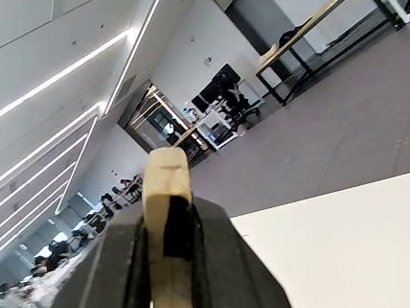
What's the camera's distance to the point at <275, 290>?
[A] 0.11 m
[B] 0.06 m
[B] 0.06 m
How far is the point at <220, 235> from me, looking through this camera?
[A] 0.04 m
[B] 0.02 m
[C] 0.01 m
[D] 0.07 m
[D] 0.07 m
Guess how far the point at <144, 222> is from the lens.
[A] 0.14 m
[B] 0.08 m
[B] 0.08 m
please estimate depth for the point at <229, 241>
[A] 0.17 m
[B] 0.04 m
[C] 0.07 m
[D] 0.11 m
[C] 0.07 m
